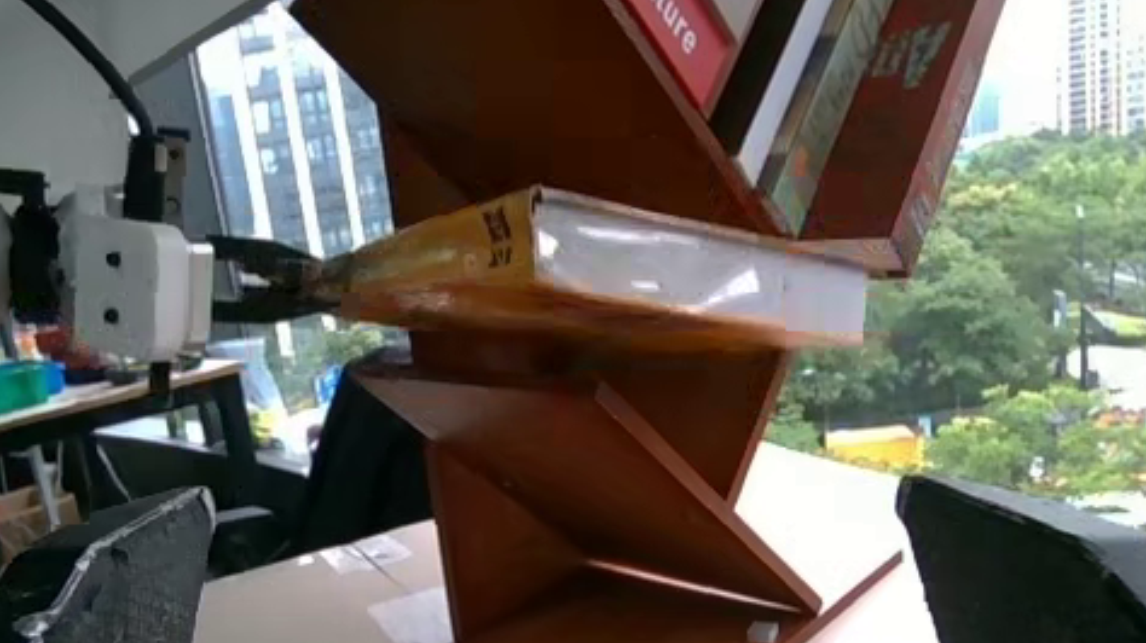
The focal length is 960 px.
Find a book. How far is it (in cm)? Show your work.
Location: (888, 168)
Opposite edges: (873, 54), (975, 91)
Apparent size = sqrt((975 - 873)^2 + (91 - 54)^2) = 109 px
Physical size: about 4.6 cm
Distance = focal length * physical size / apparent size = 960 * 4.6 / 109 = 40.5 cm
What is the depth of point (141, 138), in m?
0.33
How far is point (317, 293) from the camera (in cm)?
41.3
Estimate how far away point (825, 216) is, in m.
0.40
